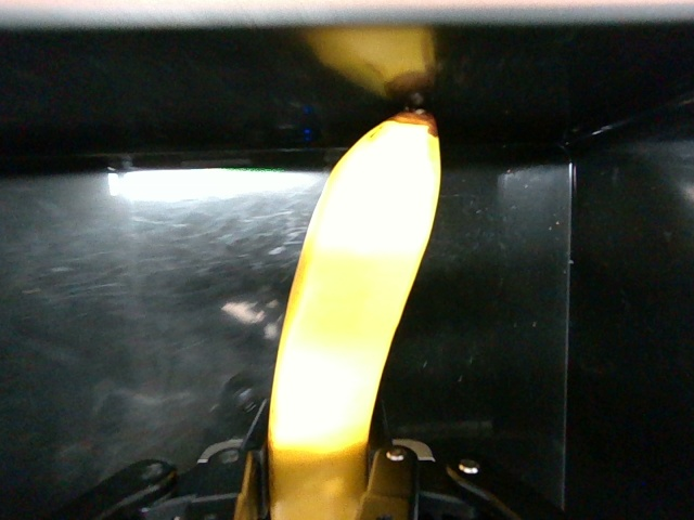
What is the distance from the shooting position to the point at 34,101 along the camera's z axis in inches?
4.52

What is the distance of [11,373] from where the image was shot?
180 millimetres

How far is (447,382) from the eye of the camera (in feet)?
0.639

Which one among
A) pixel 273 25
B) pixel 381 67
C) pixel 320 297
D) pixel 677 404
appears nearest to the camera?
pixel 273 25

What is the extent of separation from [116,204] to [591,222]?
20.0 centimetres

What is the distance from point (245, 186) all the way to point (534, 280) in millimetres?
135

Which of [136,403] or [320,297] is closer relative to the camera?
[320,297]

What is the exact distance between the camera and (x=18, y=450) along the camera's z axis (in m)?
0.184

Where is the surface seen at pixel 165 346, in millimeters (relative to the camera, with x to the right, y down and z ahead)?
(-81, 36, 184)

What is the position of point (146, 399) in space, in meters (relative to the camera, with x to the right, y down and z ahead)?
(-0.091, 0.060, 0.186)

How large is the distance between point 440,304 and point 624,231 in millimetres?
78

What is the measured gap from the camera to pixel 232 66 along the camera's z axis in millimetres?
98

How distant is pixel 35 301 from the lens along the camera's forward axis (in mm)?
177

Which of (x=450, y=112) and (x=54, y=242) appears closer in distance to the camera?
(x=450, y=112)

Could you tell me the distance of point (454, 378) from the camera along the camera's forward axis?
0.195 metres

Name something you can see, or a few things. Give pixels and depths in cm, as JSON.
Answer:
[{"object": "banana", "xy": [349, 314], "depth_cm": 12.5}, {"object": "tray floor", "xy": [131, 314], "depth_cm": 18.1}]

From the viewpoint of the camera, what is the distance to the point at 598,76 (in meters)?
0.113

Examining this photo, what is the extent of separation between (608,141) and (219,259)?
0.166 m
